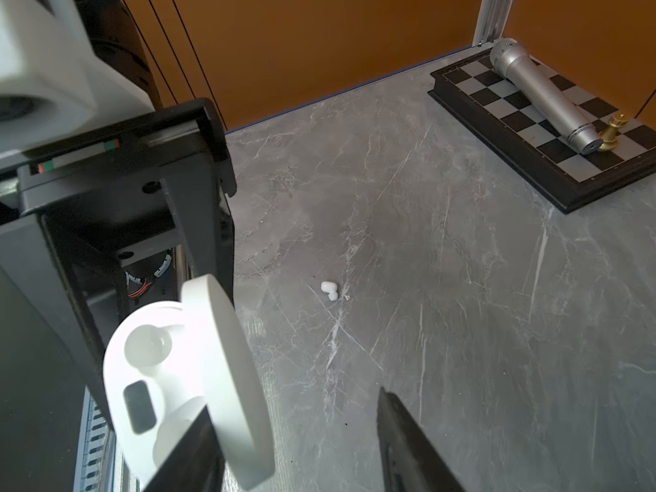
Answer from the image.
<question>Are my finger tips less than 10 centimeters off from the white earbud located at [330, 288]? (Y/N)</question>
<answer>N</answer>
